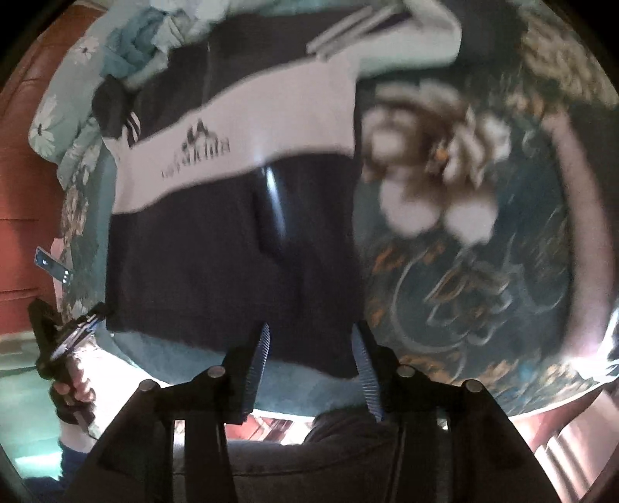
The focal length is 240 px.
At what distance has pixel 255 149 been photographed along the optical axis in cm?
21.2

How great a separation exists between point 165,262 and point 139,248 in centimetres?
7.0

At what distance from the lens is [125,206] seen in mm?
295

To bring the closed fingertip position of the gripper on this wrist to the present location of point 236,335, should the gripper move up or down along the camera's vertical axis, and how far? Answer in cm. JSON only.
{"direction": "down", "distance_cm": 3.6}

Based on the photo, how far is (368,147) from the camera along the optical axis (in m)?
0.184

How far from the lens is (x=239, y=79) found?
22.2cm

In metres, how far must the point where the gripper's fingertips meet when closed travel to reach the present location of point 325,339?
0.076

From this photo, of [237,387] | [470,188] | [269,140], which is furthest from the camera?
[269,140]

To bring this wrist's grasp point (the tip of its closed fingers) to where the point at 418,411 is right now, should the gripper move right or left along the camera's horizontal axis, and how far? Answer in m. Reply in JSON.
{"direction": "right", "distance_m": 0.033}

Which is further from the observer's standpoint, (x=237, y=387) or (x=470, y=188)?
(x=470, y=188)

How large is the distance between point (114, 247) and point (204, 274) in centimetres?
21.7

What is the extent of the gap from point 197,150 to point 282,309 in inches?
8.18

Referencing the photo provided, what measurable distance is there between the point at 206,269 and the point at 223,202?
0.073 metres

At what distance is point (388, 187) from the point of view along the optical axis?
0.589 ft

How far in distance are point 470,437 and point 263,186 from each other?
226 mm

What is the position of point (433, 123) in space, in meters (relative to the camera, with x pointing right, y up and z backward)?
(0.111, 0.124, -0.161)

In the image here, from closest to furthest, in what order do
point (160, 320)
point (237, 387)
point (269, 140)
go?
1. point (237, 387)
2. point (269, 140)
3. point (160, 320)

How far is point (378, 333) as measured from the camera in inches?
7.50

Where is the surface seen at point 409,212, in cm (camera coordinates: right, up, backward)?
(8.2, 4.1, -17.5)

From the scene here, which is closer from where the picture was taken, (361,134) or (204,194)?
(361,134)

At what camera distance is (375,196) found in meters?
0.184

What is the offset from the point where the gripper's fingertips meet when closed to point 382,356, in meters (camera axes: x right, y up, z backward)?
(0.029, -0.001, 0.041)

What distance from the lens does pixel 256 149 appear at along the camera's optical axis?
212 mm

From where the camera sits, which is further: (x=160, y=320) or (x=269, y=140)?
(x=160, y=320)

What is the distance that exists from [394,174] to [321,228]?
0.077 metres

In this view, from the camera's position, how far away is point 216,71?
9.34 inches

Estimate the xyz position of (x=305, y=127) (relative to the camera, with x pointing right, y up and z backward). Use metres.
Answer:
(-0.001, 0.128, -0.197)
